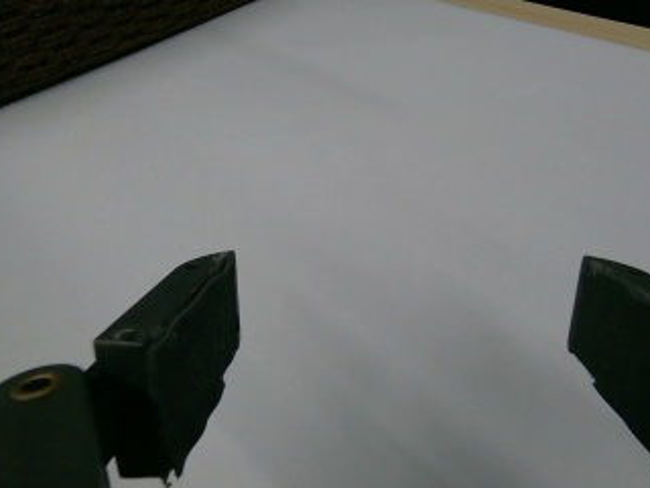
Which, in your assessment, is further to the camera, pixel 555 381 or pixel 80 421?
pixel 555 381

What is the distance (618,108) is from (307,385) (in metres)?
0.265

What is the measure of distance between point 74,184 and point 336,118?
0.170 metres

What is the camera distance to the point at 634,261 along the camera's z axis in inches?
7.71

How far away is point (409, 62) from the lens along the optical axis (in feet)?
1.124

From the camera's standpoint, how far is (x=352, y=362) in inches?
7.20

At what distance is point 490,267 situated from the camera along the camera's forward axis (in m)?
0.204

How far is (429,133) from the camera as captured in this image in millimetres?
279

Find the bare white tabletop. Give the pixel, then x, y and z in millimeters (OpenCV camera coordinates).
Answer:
(439,123), at (76, -79, 284)

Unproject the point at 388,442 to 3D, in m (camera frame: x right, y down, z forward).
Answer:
(0.024, 0.073, 0.160)

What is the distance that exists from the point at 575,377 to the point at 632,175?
0.442 feet

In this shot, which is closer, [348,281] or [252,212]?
[348,281]

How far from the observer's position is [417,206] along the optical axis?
9.33 inches

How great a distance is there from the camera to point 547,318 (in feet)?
0.602

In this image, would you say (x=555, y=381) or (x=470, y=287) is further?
(x=470, y=287)

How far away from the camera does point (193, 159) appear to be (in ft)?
0.943

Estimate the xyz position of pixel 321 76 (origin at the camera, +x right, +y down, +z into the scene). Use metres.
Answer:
(-0.002, -0.129, 0.342)
